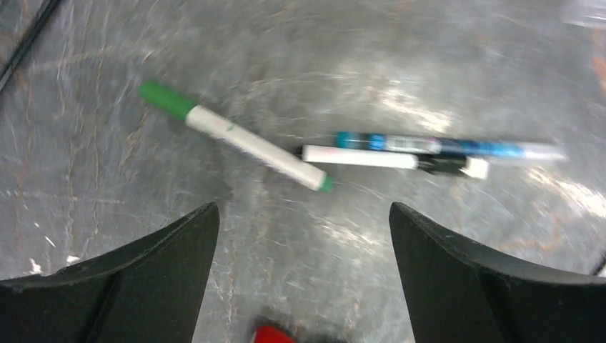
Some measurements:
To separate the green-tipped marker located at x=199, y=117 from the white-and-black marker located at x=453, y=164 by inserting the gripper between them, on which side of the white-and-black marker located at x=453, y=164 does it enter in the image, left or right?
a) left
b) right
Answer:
a
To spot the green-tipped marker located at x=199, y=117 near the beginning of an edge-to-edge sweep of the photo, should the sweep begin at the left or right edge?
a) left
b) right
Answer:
a
